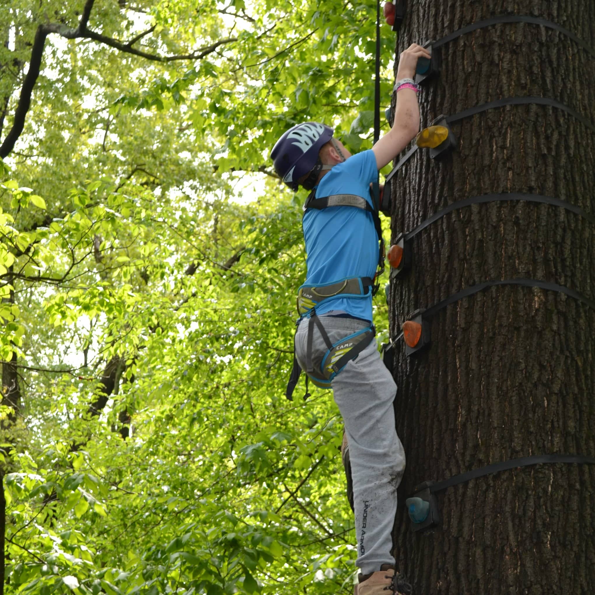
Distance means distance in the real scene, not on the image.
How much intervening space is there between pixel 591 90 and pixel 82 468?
40.1 ft

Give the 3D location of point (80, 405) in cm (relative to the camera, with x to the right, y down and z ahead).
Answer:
(-351, 175, 2334)

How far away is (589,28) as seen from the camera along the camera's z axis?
5.86 m

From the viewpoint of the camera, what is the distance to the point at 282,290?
14539 mm

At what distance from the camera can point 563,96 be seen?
17.6ft

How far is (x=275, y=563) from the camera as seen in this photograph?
11812 mm

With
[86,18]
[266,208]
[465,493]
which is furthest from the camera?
[266,208]

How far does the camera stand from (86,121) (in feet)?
101

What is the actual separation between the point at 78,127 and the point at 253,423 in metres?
16.0

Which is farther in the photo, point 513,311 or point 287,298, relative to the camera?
point 287,298

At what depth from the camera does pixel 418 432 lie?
5066 millimetres

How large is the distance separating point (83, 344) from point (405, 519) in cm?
3133

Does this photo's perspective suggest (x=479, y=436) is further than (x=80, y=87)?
No

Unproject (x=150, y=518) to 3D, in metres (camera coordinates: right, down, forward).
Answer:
(-1.50, 2.26, 14.77)

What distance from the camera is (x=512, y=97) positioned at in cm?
529

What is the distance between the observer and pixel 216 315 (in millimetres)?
16312

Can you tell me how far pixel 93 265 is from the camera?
114ft

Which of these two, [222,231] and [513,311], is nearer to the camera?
[513,311]

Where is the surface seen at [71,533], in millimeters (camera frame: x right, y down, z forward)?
(-1839, 1920, 11773)

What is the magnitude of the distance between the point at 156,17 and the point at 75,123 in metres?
11.5

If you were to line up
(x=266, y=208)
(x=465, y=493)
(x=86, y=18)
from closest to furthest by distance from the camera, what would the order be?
(x=465, y=493) → (x=86, y=18) → (x=266, y=208)

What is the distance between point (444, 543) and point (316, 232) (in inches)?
67.9

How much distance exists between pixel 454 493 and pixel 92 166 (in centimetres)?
2540
